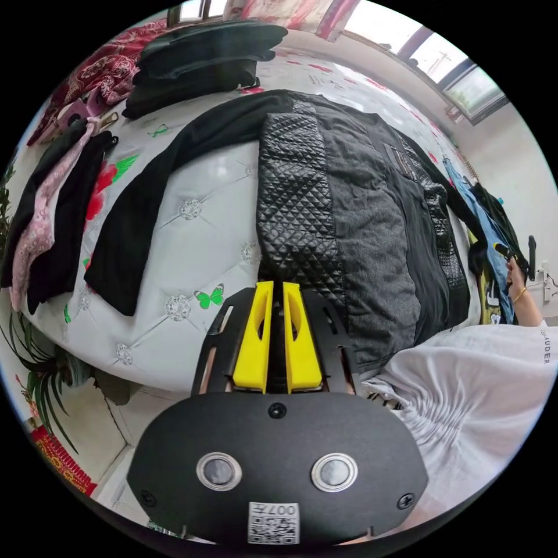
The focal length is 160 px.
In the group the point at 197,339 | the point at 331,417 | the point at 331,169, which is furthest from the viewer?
the point at 331,169

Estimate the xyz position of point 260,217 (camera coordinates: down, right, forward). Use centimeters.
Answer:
(-8.5, -2.8, 19.8)

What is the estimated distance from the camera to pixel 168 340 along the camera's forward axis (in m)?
0.178

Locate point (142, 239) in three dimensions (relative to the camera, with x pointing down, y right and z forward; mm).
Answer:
(-60, -189, 169)

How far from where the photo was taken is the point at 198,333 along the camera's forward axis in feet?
0.613

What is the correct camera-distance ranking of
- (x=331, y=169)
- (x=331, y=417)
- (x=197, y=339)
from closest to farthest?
(x=331, y=417), (x=197, y=339), (x=331, y=169)

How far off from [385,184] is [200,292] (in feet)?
1.366

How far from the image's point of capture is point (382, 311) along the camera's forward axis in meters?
0.225

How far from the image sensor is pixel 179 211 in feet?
0.668

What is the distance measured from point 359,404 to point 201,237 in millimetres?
240

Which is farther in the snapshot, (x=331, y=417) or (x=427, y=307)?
(x=427, y=307)

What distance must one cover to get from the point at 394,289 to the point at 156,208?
0.400 metres

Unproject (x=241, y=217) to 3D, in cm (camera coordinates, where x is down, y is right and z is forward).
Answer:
(-9.6, -5.9, 22.2)

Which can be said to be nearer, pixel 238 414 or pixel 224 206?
pixel 238 414

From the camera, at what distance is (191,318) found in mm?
188

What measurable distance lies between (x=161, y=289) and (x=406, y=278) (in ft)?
1.333

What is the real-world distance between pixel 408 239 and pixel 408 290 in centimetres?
10.9

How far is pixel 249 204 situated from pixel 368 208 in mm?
204

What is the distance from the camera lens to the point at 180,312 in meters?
0.187

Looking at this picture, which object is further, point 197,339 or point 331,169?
point 331,169

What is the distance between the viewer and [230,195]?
222 millimetres

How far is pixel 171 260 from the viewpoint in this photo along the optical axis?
0.194 m

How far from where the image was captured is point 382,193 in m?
0.265
